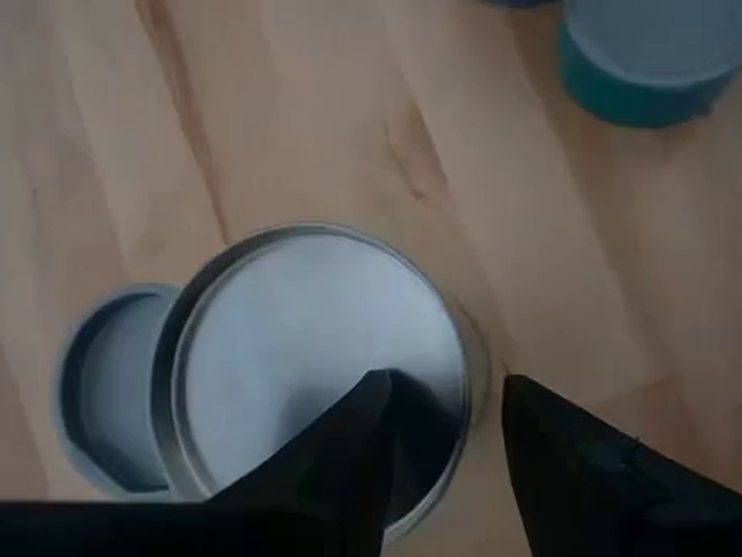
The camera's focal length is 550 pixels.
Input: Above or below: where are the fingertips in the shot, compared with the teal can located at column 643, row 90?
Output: below
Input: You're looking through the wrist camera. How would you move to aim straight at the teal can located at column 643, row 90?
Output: right by 6.2cm, up by 6.2cm
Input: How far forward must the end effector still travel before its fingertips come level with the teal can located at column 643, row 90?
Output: 8.5cm
